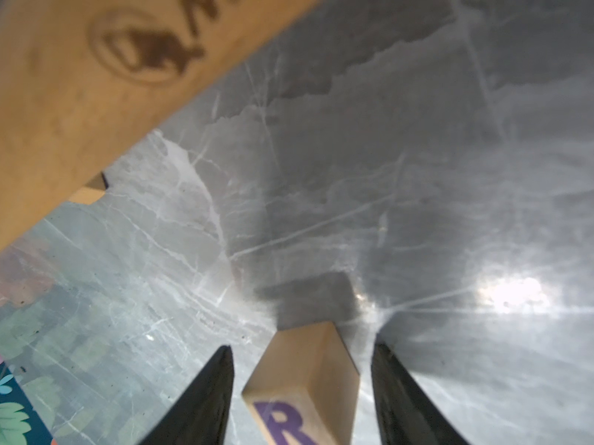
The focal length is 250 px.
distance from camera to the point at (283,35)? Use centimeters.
7.5 centimeters
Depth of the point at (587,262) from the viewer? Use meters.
0.067 meters
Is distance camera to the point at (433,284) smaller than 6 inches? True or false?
true
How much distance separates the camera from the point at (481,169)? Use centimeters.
6.9 centimeters
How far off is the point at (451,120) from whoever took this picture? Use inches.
2.6 inches
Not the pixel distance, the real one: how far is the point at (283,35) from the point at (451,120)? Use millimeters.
54 millimeters
